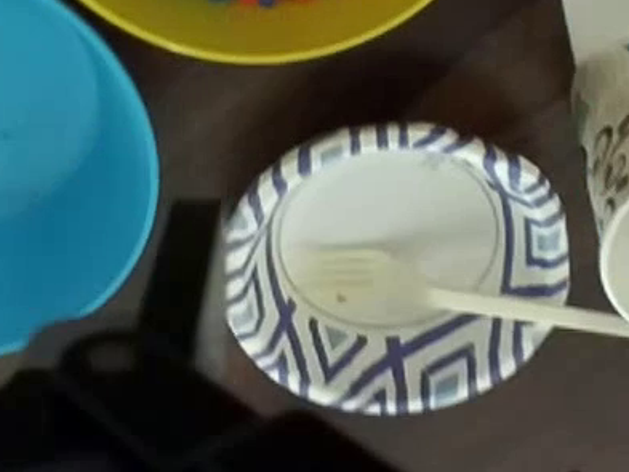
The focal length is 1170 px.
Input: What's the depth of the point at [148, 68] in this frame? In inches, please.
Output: 19.1 inches
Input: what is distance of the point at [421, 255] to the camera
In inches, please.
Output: 21.3 inches
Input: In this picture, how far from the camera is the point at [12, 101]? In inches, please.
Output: 19.0 inches
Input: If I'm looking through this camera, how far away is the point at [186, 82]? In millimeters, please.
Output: 489 millimeters
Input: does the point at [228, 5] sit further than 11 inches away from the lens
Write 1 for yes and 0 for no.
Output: 1
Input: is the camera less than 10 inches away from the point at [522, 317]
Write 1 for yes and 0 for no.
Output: 0
